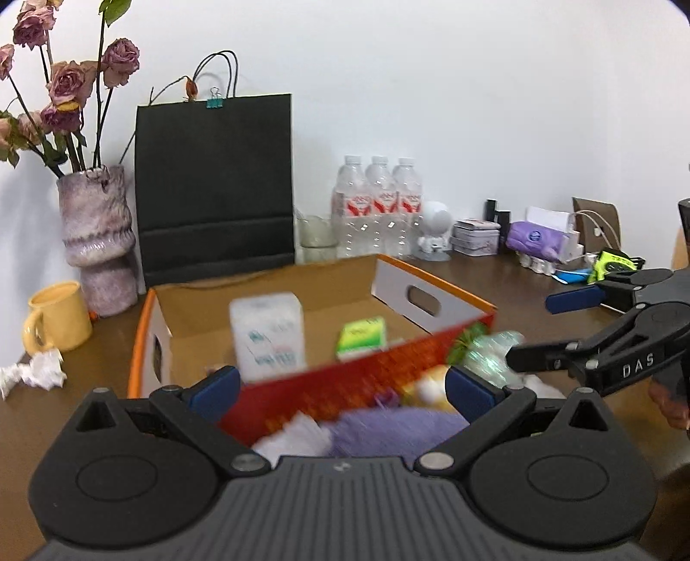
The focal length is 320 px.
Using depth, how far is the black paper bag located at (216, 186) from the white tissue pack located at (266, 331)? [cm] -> Looks like 29.2 cm.
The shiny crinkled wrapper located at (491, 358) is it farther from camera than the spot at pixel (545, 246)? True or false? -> False
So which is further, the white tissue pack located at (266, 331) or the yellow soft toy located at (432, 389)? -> I'd go with the white tissue pack.
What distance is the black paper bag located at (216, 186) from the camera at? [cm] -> 45.0 cm from the camera.
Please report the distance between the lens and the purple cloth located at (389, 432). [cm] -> Approximately 19.6 cm.
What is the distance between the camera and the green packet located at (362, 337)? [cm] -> Maybe 34.3 cm.
